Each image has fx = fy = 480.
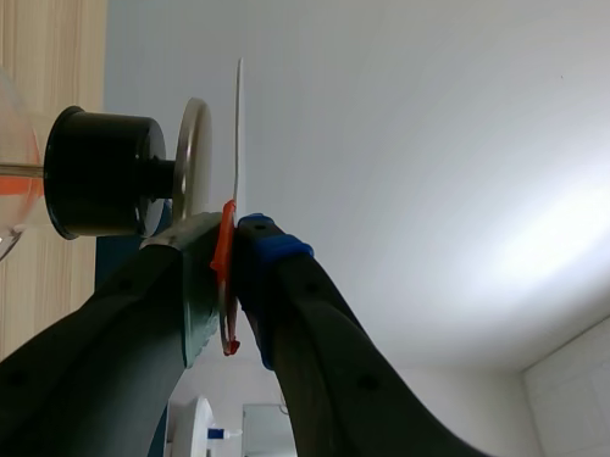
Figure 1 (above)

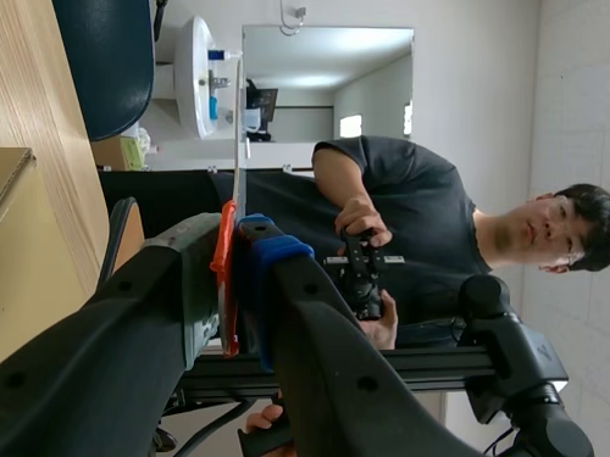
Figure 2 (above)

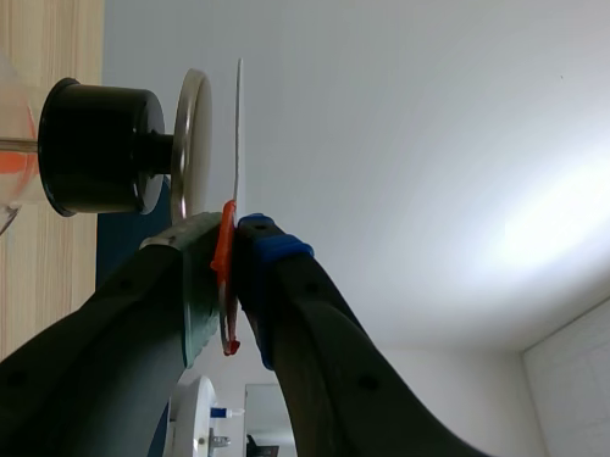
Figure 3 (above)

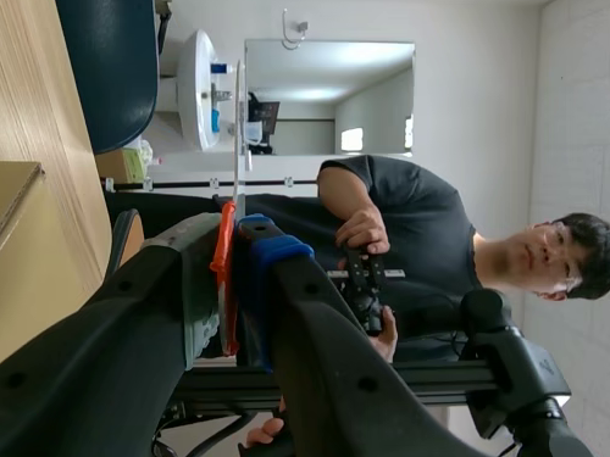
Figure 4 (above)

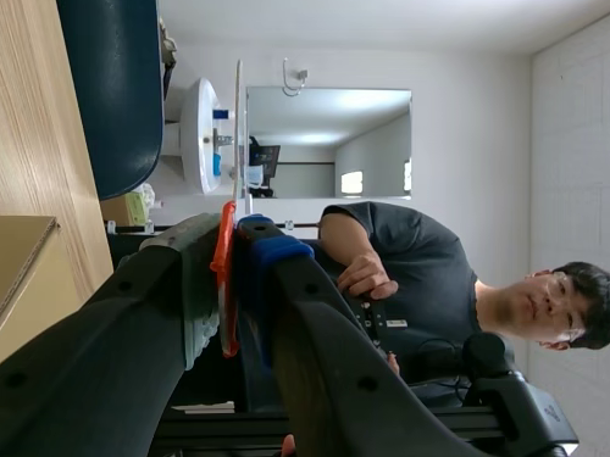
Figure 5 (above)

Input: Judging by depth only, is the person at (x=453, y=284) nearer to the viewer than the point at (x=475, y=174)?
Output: yes
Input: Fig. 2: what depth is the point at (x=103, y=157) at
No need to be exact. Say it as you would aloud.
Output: one hundred ninety-three centimetres
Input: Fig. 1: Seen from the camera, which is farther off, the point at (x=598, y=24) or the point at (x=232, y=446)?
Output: the point at (x=232, y=446)
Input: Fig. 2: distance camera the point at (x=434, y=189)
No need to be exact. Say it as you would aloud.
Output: one hundred thirteen centimetres
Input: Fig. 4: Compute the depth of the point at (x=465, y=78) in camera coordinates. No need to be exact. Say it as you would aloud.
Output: two hundred seventy-one centimetres
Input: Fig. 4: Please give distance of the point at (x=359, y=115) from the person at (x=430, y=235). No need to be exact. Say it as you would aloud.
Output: two hundred thirty-five centimetres
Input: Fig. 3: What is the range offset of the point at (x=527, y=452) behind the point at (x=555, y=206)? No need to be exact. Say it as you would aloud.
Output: one hundred one centimetres
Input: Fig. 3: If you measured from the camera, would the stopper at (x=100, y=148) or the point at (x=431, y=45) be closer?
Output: the stopper at (x=100, y=148)
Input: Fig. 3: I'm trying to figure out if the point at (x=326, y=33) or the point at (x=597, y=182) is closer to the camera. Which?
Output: the point at (x=326, y=33)
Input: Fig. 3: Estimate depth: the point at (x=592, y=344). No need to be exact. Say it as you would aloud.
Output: two hundred thirty-six centimetres
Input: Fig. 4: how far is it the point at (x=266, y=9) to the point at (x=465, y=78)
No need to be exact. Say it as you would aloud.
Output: one hundred seventeen centimetres
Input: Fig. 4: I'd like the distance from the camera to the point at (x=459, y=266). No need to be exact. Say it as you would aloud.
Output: one hundred nine centimetres
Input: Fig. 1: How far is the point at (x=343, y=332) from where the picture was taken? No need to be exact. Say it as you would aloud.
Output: eight centimetres
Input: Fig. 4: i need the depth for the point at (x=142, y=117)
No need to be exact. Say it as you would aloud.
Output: fifty-eight centimetres
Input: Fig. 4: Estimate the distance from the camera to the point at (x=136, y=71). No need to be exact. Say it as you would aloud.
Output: fifty-four centimetres
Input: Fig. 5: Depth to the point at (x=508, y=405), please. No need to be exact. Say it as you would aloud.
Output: eighty-eight centimetres
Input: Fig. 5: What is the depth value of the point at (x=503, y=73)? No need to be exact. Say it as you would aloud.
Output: two hundred seventy-seven centimetres
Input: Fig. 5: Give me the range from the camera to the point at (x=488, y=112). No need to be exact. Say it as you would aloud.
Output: two hundred seventy-eight centimetres
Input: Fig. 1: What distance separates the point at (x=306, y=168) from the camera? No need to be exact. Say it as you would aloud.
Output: one hundred thirty-seven centimetres
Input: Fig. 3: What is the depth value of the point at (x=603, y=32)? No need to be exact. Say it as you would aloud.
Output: one hundred seven centimetres
